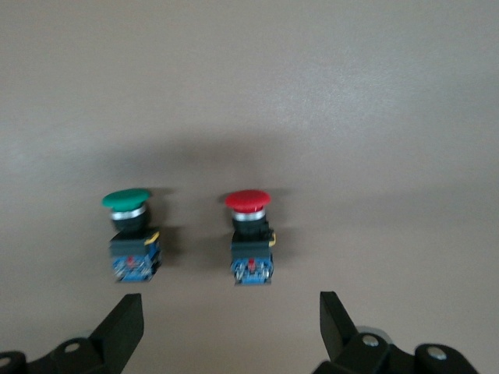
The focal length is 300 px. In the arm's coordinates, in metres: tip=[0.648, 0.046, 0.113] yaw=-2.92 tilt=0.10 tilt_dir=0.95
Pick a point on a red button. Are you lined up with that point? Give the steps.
Red button: at (251, 234)
Spot straight below the gripper: (245, 238)
Error right in the picture ≈ 0.005 m
Error up in the picture ≈ 0.003 m
Picture right, in the arm's axes = (cos(yaw), sin(yaw)) = (cos(-2.92), sin(-2.92)) = (-0.976, -0.220)
Picture up, in the arm's axes = (-sin(yaw), cos(yaw)) = (0.220, -0.976)
Move = error right × picture right + error up × picture up = 0.005 × (-0.976, -0.220) + 0.003 × (0.220, -0.976) = (-0.004, -0.004) m
New position = tip + move = (0.648, 0.046) + (-0.004, -0.004) = (0.644, 0.042) m
Distance to move = √((-0.004)² + (-0.004)²) = 0.006 m
Lined up (within 0.02 m)? 0.006 < 0.02, so yes
